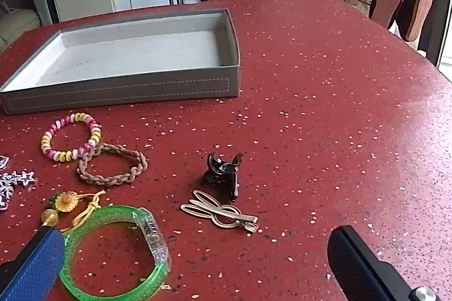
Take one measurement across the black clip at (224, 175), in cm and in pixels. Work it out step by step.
Actual size ≈ 2.4 cm
Opposite edges: (205, 173), (237, 177)
Size in pixels = sqrt((237 - 205)^2 + (177 - 173)^2) = 32 px
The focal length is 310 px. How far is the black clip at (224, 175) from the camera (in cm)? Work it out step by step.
Distance from the camera = focal length * actual size / size in pixels = 310 * 2.4 / 32 = 23.2 cm
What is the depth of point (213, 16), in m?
0.468
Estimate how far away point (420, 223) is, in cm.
18.0
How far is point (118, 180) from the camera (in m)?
0.241
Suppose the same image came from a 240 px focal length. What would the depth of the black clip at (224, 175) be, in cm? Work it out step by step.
Distance from the camera = focal length * actual size / size in pixels = 240 * 2.4 / 32 = 18.0 cm
